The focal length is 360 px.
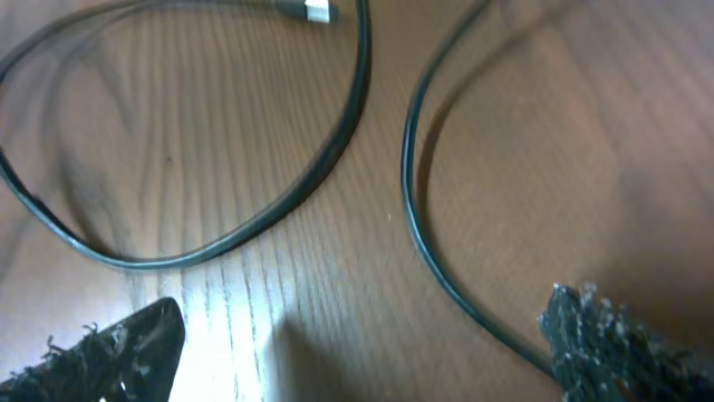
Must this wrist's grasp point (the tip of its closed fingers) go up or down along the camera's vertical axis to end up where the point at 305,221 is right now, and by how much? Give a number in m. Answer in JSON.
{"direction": "up", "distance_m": 0.026}

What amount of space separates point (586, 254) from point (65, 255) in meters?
0.20

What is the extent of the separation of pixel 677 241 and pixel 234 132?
175mm

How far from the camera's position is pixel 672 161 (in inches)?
5.28

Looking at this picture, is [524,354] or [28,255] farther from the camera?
[28,255]

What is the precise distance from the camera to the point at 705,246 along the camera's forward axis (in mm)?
121

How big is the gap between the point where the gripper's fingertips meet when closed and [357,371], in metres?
0.03

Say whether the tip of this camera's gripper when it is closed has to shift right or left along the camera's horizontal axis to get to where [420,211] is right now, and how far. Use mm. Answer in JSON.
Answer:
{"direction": "right", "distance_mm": 25}

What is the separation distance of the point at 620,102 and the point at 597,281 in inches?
3.03

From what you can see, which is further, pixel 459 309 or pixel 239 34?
pixel 239 34

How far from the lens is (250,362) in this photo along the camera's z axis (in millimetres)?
124

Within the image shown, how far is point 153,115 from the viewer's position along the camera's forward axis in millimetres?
173

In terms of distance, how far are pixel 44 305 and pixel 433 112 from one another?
175mm

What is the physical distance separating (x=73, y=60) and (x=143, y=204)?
10.9 cm

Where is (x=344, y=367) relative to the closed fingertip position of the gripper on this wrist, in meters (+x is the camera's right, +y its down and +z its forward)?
(-0.003, 0.021, 0.025)

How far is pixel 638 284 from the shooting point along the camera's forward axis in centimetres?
11.9

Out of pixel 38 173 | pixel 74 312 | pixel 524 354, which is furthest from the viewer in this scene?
pixel 38 173

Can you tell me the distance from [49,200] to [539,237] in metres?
0.21

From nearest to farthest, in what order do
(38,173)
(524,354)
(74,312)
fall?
(524,354)
(74,312)
(38,173)

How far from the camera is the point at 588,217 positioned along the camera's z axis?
0.426 ft

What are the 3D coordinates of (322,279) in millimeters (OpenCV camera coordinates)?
(-11, 29, 132)

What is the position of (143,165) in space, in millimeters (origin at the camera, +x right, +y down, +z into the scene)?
(-95, -15, 162)

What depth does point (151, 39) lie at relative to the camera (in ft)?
0.64

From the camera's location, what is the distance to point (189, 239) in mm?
145

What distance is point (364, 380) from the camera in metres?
0.12

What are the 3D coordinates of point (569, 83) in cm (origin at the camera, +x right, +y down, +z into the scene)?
(9.2, -4.9, 15.3)

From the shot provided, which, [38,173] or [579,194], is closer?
[579,194]
